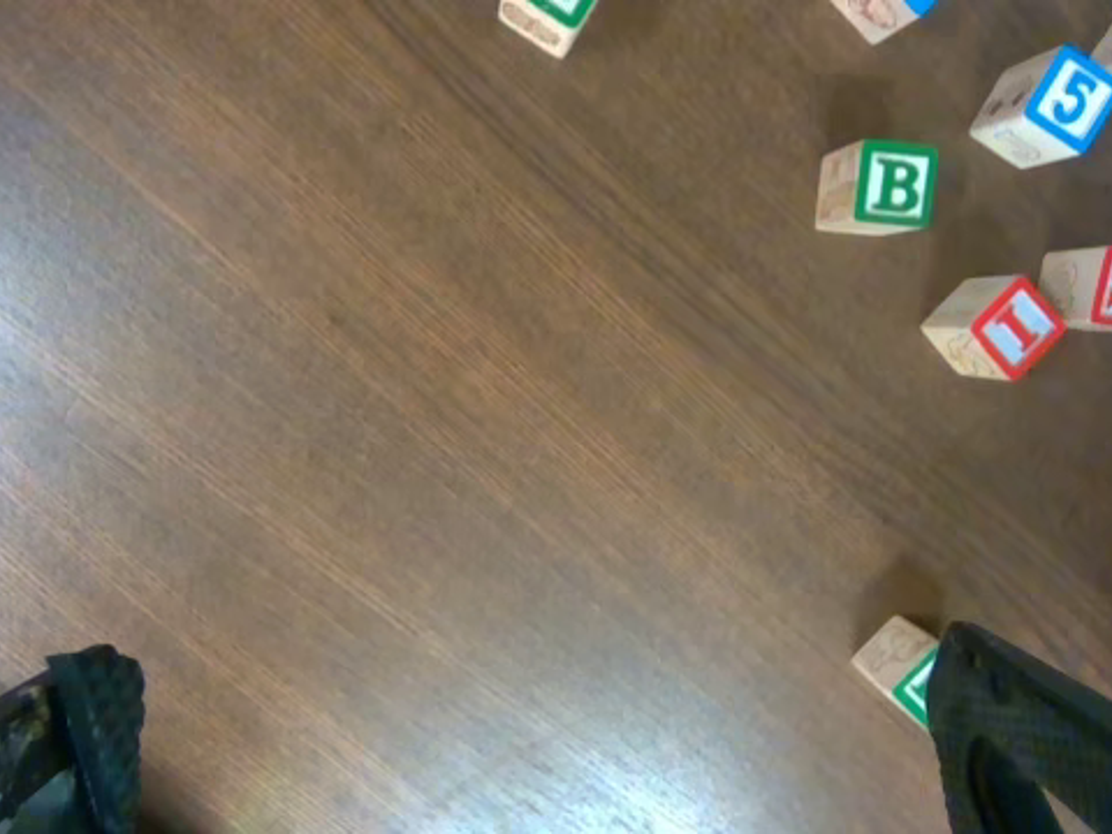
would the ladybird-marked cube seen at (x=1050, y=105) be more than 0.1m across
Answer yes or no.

no

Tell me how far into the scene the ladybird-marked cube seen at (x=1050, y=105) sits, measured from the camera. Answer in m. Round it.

about 0.28m

